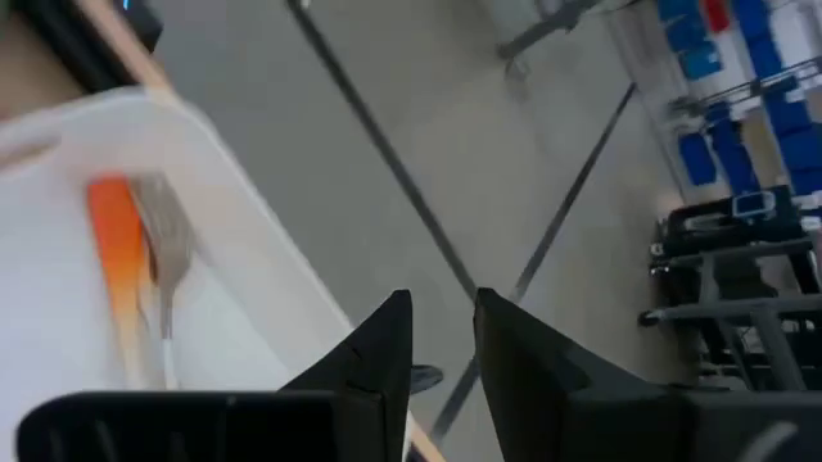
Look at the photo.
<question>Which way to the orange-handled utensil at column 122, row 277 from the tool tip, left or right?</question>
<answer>left</answer>
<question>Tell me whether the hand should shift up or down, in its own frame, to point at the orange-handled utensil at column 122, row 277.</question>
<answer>down</answer>
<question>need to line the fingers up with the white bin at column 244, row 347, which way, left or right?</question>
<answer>left</answer>
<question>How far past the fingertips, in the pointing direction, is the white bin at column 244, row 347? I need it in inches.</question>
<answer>3.8</answer>
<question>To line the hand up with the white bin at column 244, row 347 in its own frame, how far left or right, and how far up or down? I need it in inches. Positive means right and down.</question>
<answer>-4.0, 3.3</answer>
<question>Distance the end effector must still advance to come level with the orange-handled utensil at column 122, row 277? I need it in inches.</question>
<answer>3.2</answer>
